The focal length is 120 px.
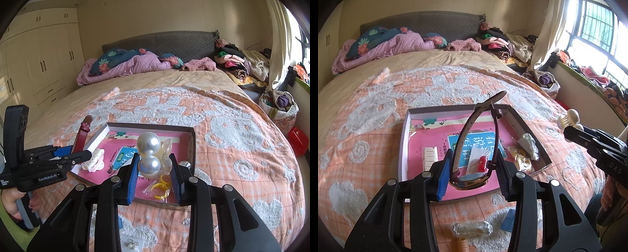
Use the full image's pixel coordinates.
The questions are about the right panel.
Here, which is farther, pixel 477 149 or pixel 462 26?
pixel 462 26

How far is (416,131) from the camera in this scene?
0.273 meters

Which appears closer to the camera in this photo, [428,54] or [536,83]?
[428,54]

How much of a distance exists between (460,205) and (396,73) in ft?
2.303

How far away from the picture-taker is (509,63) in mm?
1463

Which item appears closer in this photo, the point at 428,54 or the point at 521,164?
the point at 521,164

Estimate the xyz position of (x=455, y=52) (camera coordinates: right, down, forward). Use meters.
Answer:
(-0.184, -0.743, 1.078)

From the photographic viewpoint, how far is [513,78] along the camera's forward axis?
0.701m

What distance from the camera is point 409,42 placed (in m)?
0.942

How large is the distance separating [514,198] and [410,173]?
203mm

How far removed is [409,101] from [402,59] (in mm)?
767

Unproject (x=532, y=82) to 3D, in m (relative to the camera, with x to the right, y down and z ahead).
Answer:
(0.373, -0.252, 0.642)

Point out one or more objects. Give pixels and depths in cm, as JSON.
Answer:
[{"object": "watch", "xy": [471, 178], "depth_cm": 10.5}, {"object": "tray", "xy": [405, 140], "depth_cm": 22.6}]

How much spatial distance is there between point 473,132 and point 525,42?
6.141ft

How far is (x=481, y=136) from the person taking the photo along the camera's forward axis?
11.51 inches

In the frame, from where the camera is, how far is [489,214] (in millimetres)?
164

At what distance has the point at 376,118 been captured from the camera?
0.273 meters

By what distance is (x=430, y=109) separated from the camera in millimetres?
300
